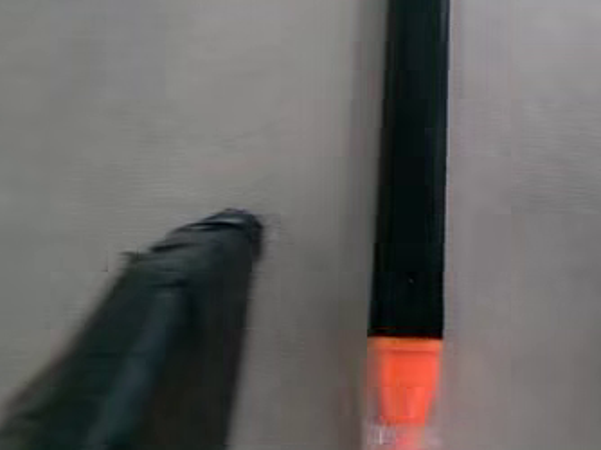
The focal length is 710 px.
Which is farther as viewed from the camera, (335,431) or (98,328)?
(335,431)

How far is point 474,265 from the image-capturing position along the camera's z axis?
0.101 meters

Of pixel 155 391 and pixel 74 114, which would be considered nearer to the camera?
pixel 155 391

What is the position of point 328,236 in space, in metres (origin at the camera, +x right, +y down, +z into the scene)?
(0.004, 0.002, 0.104)

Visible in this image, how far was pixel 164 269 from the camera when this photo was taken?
0.078 metres

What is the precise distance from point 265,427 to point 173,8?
64 millimetres

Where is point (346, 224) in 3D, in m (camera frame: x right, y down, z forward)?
(0.007, 0.000, 0.105)

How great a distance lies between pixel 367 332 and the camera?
0.100 meters

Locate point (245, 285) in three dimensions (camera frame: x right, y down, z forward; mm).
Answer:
(-7, 8, 94)

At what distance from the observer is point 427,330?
0.318 feet

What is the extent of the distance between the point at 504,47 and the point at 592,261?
36 millimetres

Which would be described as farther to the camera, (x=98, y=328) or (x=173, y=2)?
(x=173, y=2)

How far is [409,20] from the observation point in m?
0.104

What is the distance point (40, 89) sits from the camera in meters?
0.111

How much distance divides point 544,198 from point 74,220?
0.068 metres

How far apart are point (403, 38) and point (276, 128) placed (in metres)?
0.023

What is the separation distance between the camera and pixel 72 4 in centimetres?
11.3

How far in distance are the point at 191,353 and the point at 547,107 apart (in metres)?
0.065

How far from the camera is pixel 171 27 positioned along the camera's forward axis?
0.366 feet

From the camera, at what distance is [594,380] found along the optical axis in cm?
9.7
